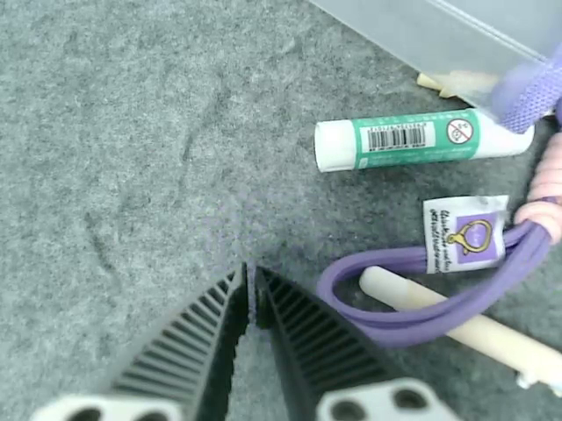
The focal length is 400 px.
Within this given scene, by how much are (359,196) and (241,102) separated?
0.067 meters

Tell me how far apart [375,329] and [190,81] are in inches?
5.14

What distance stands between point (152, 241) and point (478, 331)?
0.126 metres

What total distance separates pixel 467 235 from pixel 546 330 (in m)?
0.046

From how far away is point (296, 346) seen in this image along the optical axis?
3.65 inches

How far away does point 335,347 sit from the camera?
9.1 centimetres

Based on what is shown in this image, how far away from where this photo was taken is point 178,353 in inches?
3.52

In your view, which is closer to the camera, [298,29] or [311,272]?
[311,272]

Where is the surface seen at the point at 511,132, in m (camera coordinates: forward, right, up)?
(0.149, 0.087, 0.030)

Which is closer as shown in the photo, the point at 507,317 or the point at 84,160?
the point at 507,317

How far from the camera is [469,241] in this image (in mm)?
146

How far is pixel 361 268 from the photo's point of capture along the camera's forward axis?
0.494ft

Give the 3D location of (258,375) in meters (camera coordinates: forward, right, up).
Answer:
(0.146, -0.008, -0.060)

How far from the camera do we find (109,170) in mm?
169

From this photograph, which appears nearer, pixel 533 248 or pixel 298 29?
pixel 533 248

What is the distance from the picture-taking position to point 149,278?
0.157 m

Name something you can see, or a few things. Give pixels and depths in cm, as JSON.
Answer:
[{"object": "small tag", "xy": [464, 231], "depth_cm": 14.6}]

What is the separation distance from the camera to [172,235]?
0.528 ft
